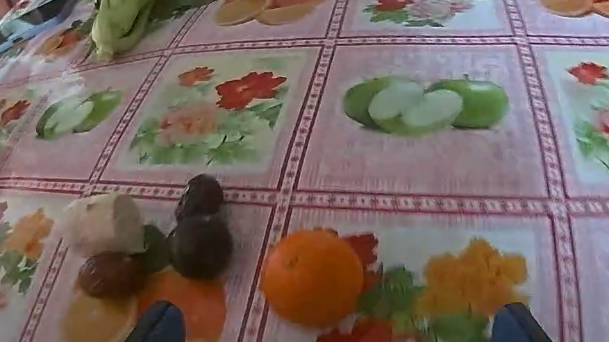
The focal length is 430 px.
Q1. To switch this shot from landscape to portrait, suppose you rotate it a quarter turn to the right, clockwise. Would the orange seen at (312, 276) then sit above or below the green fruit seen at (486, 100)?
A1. Above.

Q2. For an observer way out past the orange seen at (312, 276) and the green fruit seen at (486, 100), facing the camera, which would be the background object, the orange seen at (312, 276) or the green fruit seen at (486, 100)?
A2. The orange.

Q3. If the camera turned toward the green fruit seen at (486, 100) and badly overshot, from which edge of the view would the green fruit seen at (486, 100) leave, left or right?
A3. Left.

